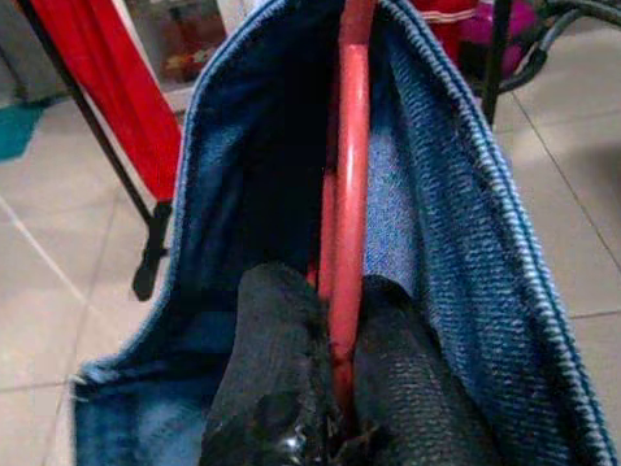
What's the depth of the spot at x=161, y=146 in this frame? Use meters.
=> 0.875 m
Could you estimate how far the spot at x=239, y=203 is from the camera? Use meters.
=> 0.125 m
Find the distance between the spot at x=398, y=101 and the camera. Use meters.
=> 0.094 m
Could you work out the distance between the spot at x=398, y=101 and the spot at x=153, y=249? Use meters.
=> 1.039 m
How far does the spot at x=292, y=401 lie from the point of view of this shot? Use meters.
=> 0.058 m
